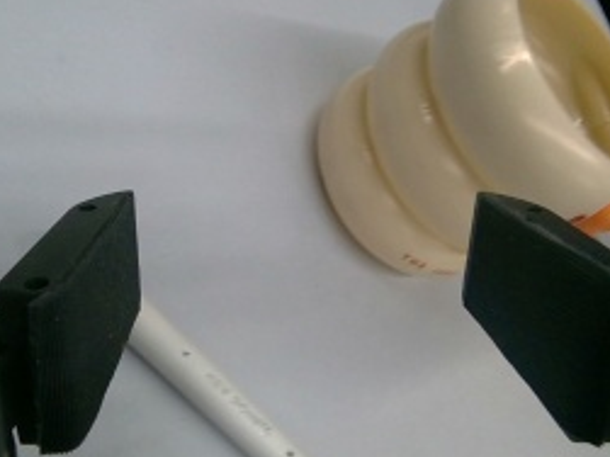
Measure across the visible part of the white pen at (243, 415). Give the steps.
True size ≈ 1.2 cm
Endpoints: (225, 434), (254, 405)
Apparent size = sqrt((254 - 225)^2 + (434 - 405)^2) = 41 px
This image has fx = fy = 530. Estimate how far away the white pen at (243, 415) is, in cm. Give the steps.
Depth = focal length * true size / apparent size = 530 * 1.2 / 41 = 15.5 cm
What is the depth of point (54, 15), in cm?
18.9
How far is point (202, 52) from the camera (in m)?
0.22
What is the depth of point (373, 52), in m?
0.29
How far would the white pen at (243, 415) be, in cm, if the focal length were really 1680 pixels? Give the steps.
Depth = focal length * true size / apparent size = 1680 * 1.2 / 41 = 49.2 cm
